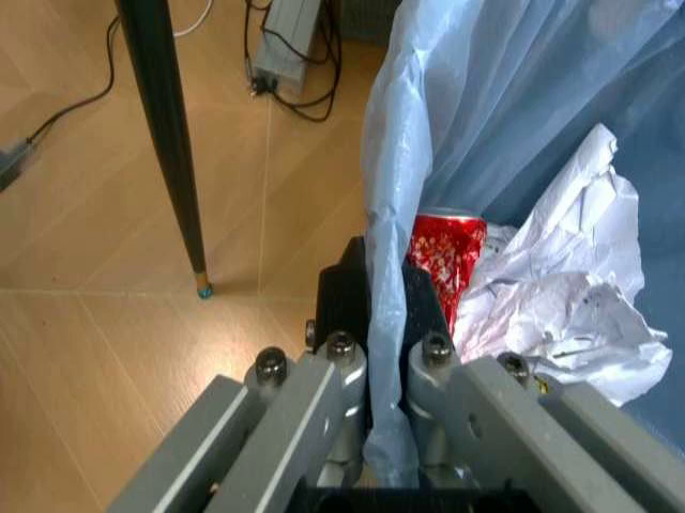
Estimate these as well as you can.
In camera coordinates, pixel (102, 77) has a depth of 89.3 centimeters.
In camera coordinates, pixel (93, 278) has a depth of 75.7 centimeters.
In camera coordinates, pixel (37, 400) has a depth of 68.2 centimeters.
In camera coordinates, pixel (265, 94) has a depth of 93.8 centimeters.
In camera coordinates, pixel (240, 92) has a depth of 93.3 centimeters.
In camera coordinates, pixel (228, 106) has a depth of 91.6 centimeters.
